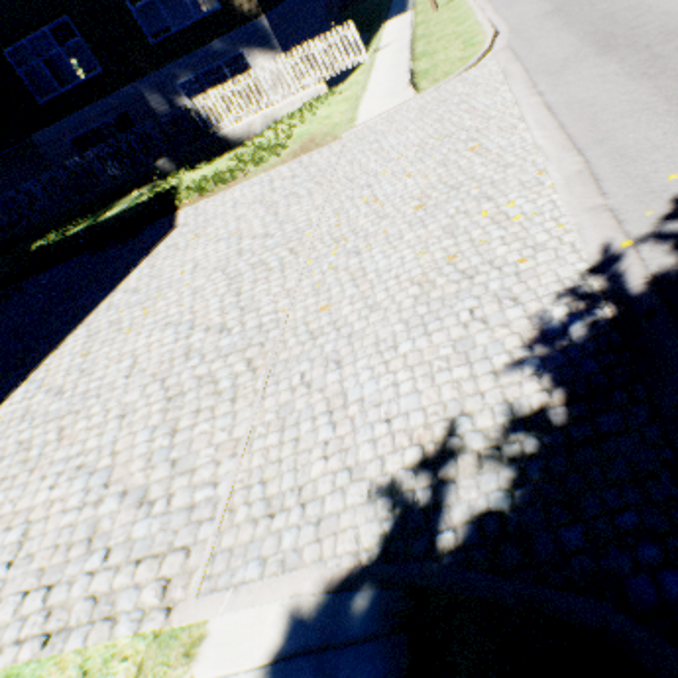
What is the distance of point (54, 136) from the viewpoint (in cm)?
2355

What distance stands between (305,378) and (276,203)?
5714mm

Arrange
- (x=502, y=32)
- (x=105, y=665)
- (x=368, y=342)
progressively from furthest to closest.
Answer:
(x=502, y=32) → (x=368, y=342) → (x=105, y=665)

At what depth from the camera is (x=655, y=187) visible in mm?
5493

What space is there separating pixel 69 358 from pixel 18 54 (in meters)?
20.4

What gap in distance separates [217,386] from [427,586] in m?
3.64

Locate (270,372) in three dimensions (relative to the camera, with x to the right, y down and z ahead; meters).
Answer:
(-0.65, 0.28, 6.31)

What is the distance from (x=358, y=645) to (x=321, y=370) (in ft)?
8.90

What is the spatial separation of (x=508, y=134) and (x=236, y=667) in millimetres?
6981

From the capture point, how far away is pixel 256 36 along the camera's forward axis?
2052 cm

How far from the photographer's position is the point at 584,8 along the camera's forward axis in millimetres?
11686

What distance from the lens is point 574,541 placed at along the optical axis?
132 inches

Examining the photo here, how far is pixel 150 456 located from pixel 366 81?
12.3 m

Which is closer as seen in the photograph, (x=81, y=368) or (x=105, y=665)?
(x=105, y=665)

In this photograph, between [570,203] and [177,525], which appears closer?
[177,525]

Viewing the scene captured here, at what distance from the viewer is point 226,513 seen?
497 cm

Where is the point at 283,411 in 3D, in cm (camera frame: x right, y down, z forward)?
(-45, 59, 563)

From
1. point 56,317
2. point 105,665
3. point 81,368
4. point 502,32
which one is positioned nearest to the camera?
point 105,665

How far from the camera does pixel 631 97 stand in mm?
7302

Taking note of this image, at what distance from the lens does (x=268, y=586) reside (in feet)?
13.4

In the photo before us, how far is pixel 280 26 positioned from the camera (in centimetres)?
2142

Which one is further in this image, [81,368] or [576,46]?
[576,46]

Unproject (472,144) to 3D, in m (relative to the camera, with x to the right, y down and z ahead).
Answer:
(1.90, -2.76, 8.46)
